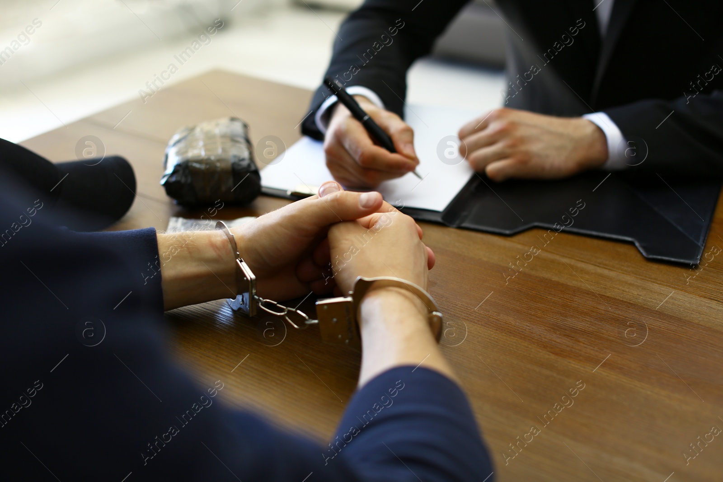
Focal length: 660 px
* **the black plastic wrapped parcel @ (211, 164) / the spot at (541, 293) distance:** 324 mm
* **estimated depth of the black ballpoint pen @ (361, 116):** 680 mm
* **3D distance between the black leather folder @ (603, 211) and the black ballpoint pen @ (361, 116):** 256 mm
* **the spot at (570, 13) distance from the spot at (692, 75):** 170 mm
* **the spot at (451, 147) rearward offset from the black leather folder @ (603, 211):** 102 mm
